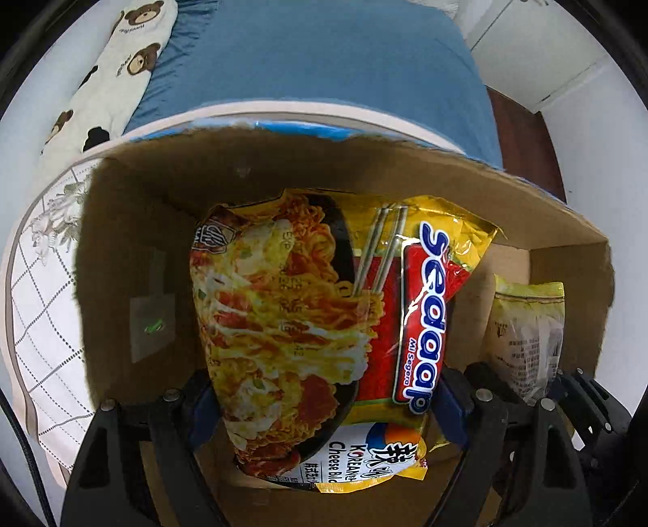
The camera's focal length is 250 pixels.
Can you tell how far the glossy noodle packet located at (308, 308) is from the camera?
8.1 cm.
Can you tell how far the spot at pixel (304, 213) is from the camera?
8.5 cm.
Can you tell how far the spot at pixel (439, 242) is from the camera?
8.6 cm.
Can you tell how far the spot at pixel (424, 369) is from the camera?
8.3 cm.
Can you tell how far the spot at pixel (230, 390) is from the camera?
8.2 cm.
Can you tell how far the spot at pixel (377, 252) is from the camera?
8.1 cm.
Is the spot at pixel (373, 163) less than 20 cm out from the lens? Return a boolean.
true
please estimate depth for the spot at pixel (372, 426)
8.1 cm, roughly.
